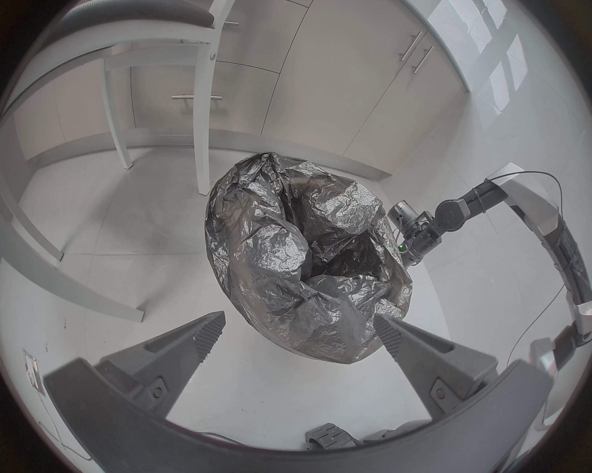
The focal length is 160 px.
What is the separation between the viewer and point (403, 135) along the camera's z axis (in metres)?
0.595

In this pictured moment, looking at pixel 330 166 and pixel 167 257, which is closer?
pixel 167 257

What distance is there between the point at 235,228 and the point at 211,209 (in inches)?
2.17

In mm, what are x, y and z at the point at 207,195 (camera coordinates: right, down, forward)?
(-271, -127, 440)

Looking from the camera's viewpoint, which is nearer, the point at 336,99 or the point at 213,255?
the point at 213,255

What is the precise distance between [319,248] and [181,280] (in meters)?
0.307

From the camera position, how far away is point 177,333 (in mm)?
54

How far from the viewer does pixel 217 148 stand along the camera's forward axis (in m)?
0.563

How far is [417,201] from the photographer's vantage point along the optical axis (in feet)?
2.387

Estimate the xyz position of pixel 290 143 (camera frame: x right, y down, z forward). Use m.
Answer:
(-0.024, -0.395, 0.615)

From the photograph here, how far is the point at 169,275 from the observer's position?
292 millimetres

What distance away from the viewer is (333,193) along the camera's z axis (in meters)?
0.208

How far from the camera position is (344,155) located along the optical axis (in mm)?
682

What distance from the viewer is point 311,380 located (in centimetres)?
28.4

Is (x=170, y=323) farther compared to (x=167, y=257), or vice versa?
(x=167, y=257)

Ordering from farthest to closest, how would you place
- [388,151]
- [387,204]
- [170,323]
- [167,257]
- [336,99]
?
[387,204] > [388,151] > [336,99] > [167,257] > [170,323]

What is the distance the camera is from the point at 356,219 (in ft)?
0.658

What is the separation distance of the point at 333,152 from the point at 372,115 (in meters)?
0.233

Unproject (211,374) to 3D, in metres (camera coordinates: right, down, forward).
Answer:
(-0.162, 0.263, 0.222)

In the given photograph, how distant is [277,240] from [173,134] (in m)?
0.661

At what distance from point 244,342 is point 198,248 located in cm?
24.1

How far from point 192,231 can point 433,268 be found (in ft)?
3.399

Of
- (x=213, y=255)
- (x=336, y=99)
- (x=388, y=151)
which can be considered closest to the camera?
(x=213, y=255)
